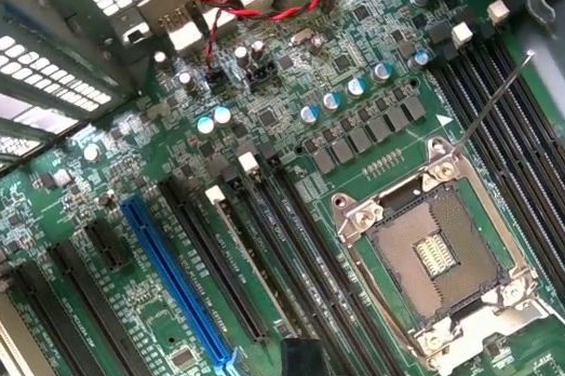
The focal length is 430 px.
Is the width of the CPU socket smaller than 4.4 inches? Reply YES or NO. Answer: YES
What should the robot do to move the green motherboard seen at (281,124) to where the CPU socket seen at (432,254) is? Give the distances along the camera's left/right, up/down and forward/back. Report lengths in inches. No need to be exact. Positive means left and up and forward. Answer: -3, -3, +0
